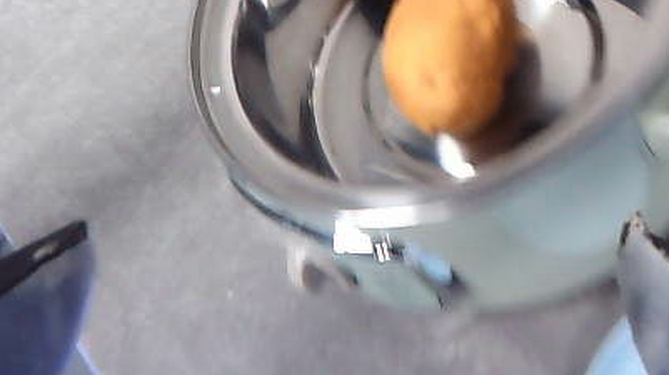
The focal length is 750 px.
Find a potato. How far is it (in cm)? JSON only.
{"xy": [451, 40], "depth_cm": 34.5}
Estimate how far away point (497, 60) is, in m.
0.351
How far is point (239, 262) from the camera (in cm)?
45.8
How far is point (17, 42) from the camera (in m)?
0.669
